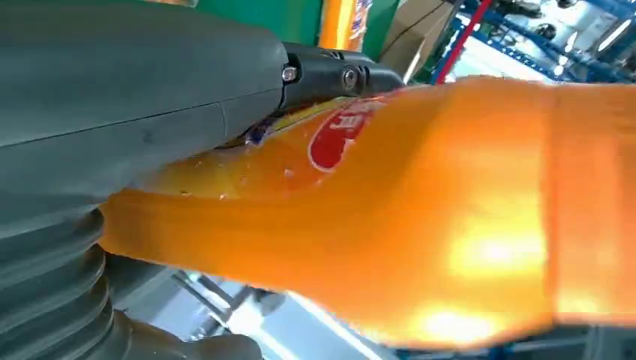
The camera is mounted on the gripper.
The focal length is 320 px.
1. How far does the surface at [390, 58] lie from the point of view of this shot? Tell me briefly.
From the lens, the surface at [390, 58] is about 882 millimetres away.
